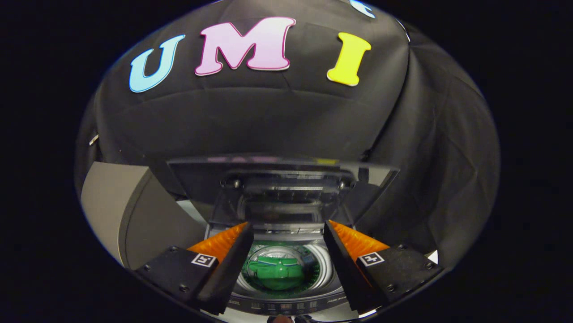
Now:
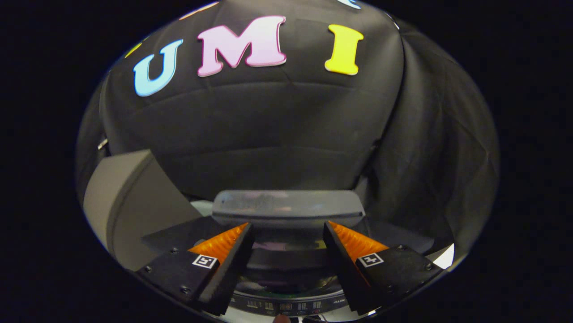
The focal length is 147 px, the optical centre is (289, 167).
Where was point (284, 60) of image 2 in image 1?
[286, 66]
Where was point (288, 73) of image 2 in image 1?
[289, 80]
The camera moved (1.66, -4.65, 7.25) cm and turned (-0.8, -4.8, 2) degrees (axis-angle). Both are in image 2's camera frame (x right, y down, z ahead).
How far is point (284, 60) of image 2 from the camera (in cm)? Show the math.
Match in image 1: (286, 66)
Lens distortion: too large to triangulate
Depth by eye ≈ 33.0 cm
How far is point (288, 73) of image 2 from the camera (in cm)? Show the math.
Match in image 1: (289, 80)
Lens distortion: too large to triangulate
Depth by eye ≈ 36.9 cm
